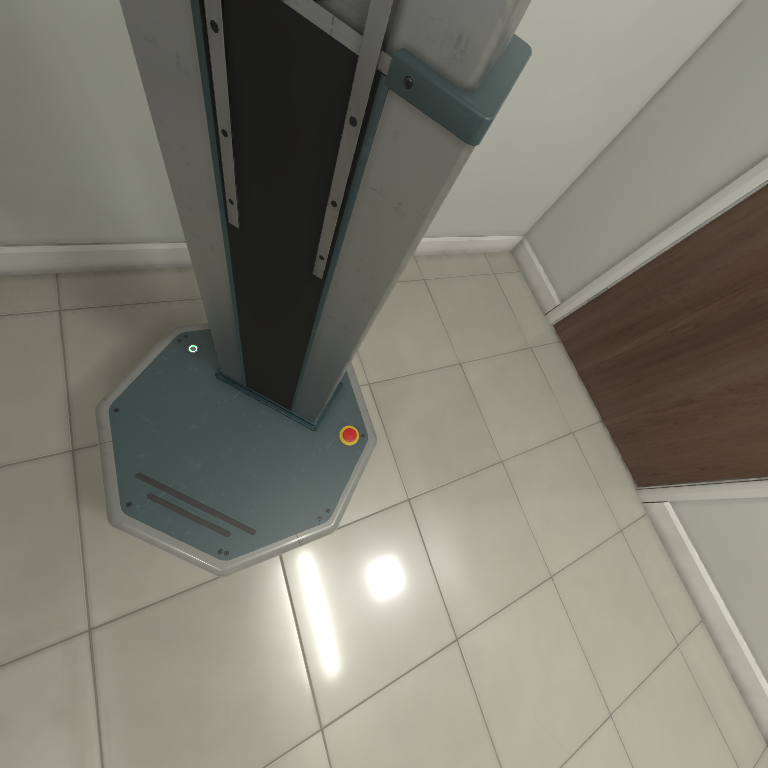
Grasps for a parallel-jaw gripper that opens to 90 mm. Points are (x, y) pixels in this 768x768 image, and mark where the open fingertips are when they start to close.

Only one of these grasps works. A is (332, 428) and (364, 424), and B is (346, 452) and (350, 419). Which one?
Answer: B

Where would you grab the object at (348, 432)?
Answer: [[341, 426], [357, 444]]

